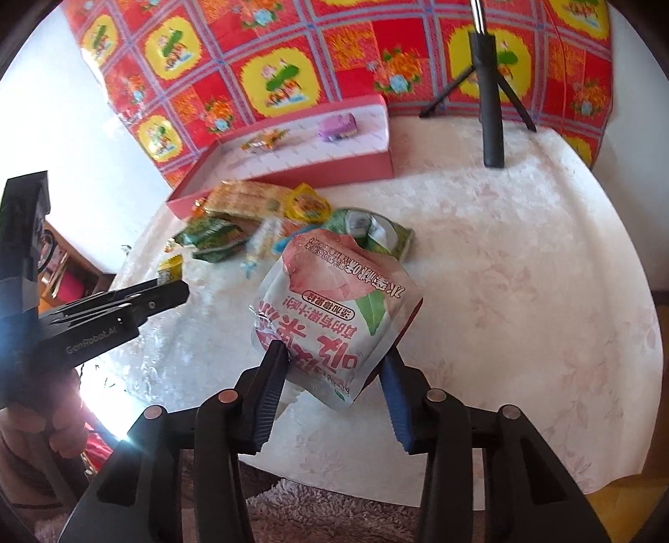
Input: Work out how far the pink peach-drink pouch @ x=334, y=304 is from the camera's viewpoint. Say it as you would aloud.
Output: eleven centimetres
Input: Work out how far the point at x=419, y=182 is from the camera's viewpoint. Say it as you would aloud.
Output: twenty-two centimetres
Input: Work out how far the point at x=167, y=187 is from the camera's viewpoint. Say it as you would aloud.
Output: fifty-one centimetres
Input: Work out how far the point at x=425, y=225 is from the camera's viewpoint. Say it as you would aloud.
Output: nineteen centimetres
